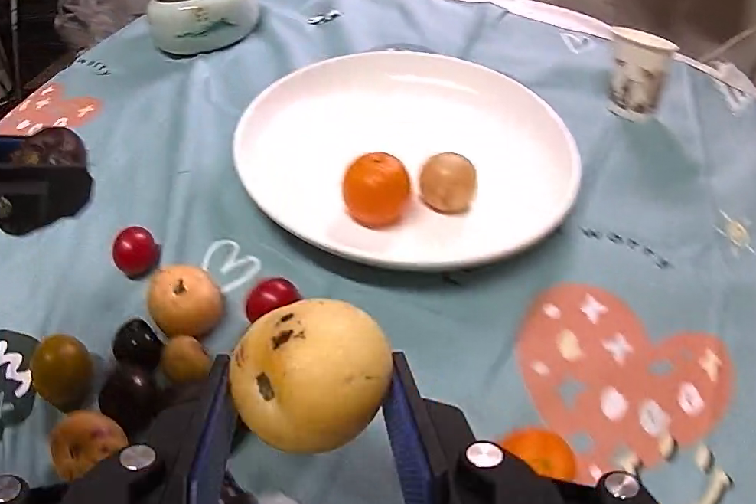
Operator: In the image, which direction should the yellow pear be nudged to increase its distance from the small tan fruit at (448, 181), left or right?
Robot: Left.
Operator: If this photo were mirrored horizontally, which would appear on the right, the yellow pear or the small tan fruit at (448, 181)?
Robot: The yellow pear.
